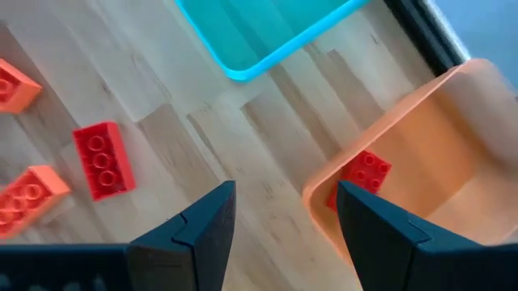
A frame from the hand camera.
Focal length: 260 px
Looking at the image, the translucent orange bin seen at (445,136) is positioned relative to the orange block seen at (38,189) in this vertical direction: up.
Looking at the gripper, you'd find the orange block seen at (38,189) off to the left in this shot.
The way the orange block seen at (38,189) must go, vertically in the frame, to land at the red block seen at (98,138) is up.
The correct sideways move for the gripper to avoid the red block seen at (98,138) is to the right.
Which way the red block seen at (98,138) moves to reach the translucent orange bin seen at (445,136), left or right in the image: right.
